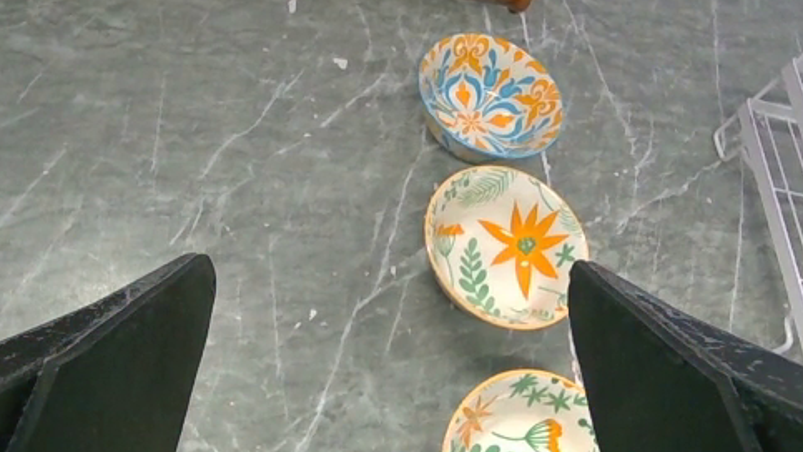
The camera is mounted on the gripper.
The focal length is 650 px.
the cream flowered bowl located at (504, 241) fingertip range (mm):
353
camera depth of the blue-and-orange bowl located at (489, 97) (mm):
558
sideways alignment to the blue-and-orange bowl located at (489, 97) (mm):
76 to the right
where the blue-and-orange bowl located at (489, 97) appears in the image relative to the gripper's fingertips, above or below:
above
